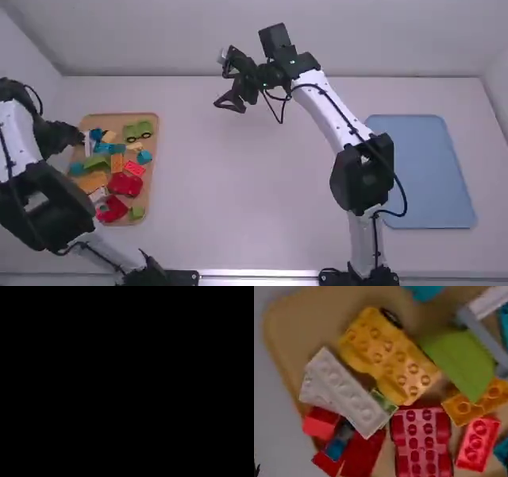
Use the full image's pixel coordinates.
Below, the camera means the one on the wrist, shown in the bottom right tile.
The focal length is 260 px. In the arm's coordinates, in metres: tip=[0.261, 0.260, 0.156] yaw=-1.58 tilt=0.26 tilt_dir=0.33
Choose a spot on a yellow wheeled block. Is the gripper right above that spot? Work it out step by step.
Yellow wheeled block: pixel (389, 357)
Going straight down, the gripper lands at: (396, 363)
Error right in the image ≈ -0.007 m
Error up in the image ≈ 0.006 m
Image right, in the arm's axes = (cos(yaw), sin(yaw)) = (cos(-1.58), sin(-1.58)) = (-0.009, -1.000)
Image up, in the arm's axes = (-sin(yaw), cos(yaw)) = (1.000, -0.009)
Move = error right · image right + error up · image up = -0.007 · (-0.009, -1.000) + 0.006 · (1.000, -0.009) = (0.006, 0.007) m
Goal = tip + move = (0.261, 0.260) + (0.006, 0.007) = (0.267, 0.267) m
Length of the move = √(0.006² + 0.007²) = 0.009 m
Lined up (within 0.02 m)? 0.009 < 0.02, so yes
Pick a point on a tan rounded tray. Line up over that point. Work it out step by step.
Tan rounded tray: pixel (305, 323)
Going straight down, the gripper lands at: (396, 363)
Error right in the image ≈ -0.094 m
Error up in the image ≈ 0.036 m
Image right, in the arm's axes = (cos(yaw), sin(yaw)) = (cos(-1.58), sin(-1.58)) = (-0.009, -1.000)
Image up, in the arm's axes = (-sin(yaw), cos(yaw)) = (1.000, -0.009)
Move = error right · image right + error up · image up = -0.094 · (-0.009, -1.000) + 0.036 · (1.000, -0.009) = (0.037, 0.094) m
Goal = tip + move = (0.261, 0.260) + (0.037, 0.094) = (0.298, 0.354) m
Length of the move = √(0.037² + 0.094²) = 0.101 m
Lined up to begin with (within 0.02 m)? 0.101 ≥ 0.02, so no
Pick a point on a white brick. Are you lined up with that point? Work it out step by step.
White brick: pixel (347, 392)
Going straight down, the gripper lands at: (396, 363)
Error right in the image ≈ -0.048 m
Error up in the image ≈ -0.030 m
Image right, in the arm's axes = (cos(yaw), sin(yaw)) = (cos(-1.58), sin(-1.58)) = (-0.009, -1.000)
Image up, in the arm's axes = (-sin(yaw), cos(yaw)) = (1.000, -0.009)
Move = error right · image right + error up · image up = -0.048 · (-0.009, -1.000) + (-0.030) · (1.000, -0.009) = (-0.030, 0.048) m
Goal = tip + move = (0.261, 0.260) + (-0.030, 0.048) = (0.231, 0.308) m
Length of the move = √((-0.030)² + 0.048²) = 0.057 m
Lined up (within 0.02 m)? 0.057 ≥ 0.02, so no
